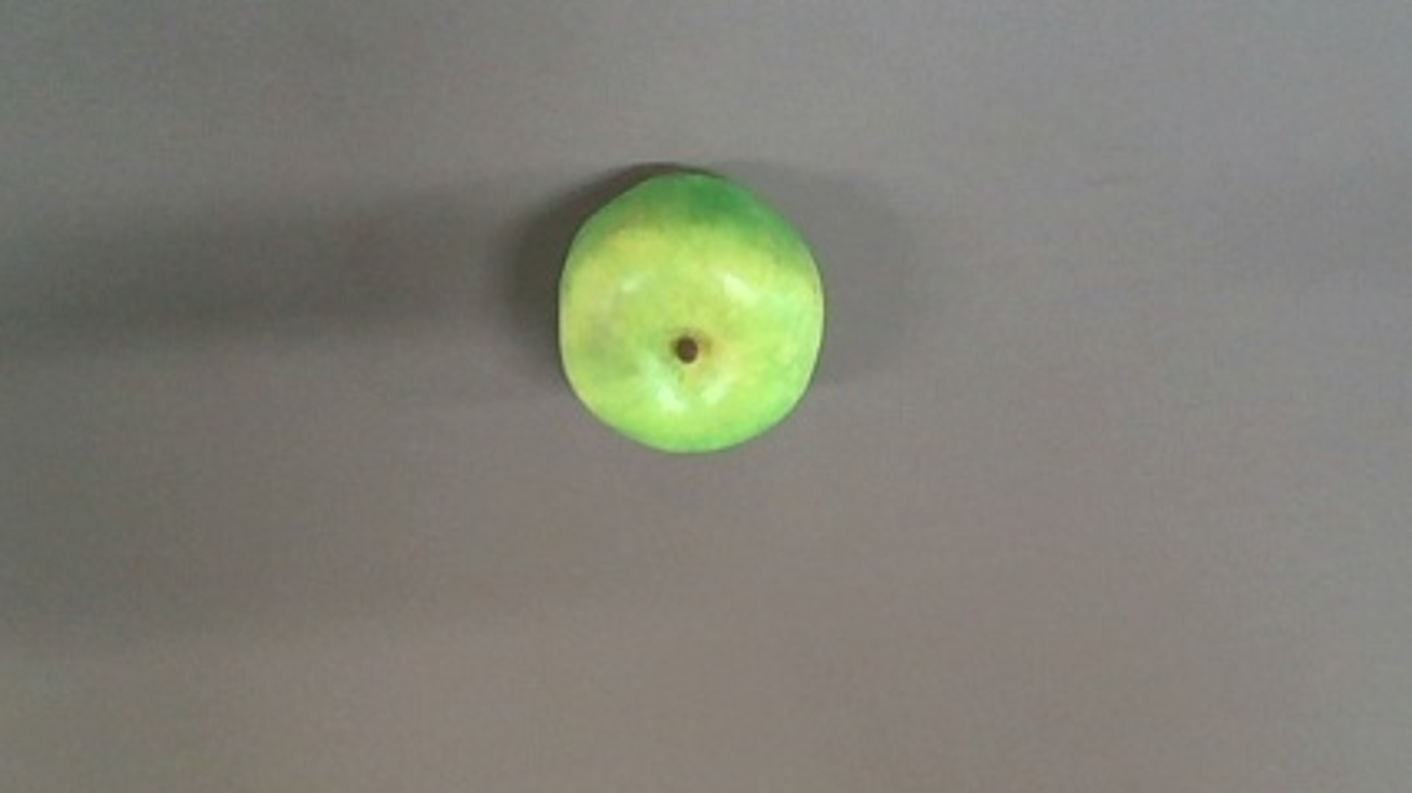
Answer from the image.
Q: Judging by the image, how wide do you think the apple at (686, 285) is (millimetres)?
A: Measured across, the apple at (686, 285) comes to 74 millimetres.
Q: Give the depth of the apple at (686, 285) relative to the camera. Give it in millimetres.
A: The apple at (686, 285) has a depth from the camera of 352 millimetres.
